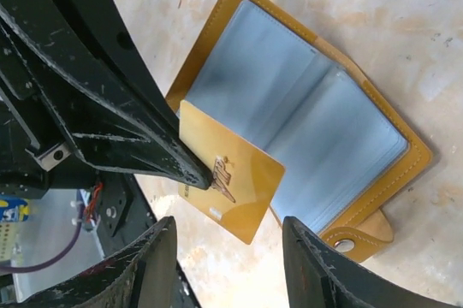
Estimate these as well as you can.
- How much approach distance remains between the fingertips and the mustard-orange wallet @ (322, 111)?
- roughly 3.4 in
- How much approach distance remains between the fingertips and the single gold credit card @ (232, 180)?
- roughly 1.2 in
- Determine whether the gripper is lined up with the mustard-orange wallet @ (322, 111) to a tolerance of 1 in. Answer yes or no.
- no
